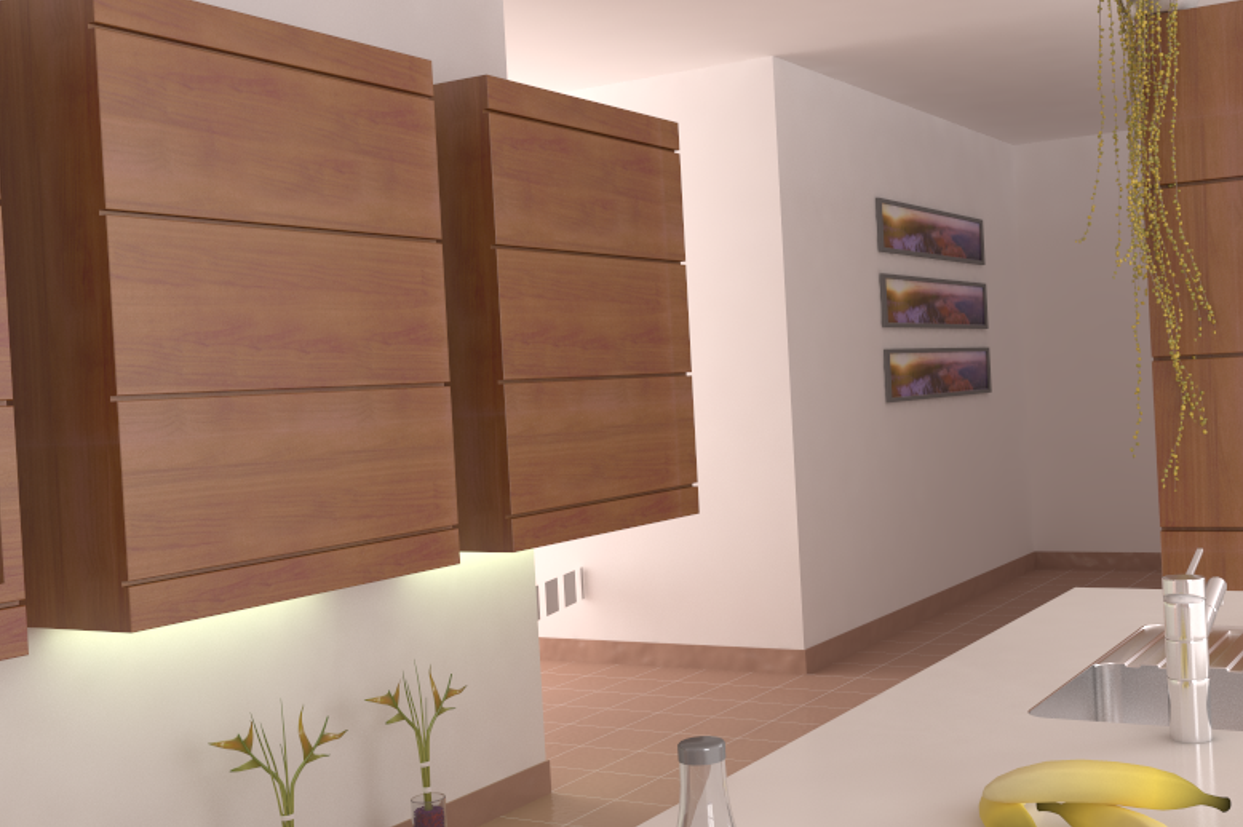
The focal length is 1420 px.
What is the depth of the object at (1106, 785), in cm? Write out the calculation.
Edges: (983, 789), (1229, 799)
Real size ≈ 20.6 cm
Size in pixels = √((1229 − 983)² + (799 − 789)²) = 246 px
Depth = focal length × real size ÷ size in pixels = 1420 × 20.6 ÷ 246 = 118.9 cm
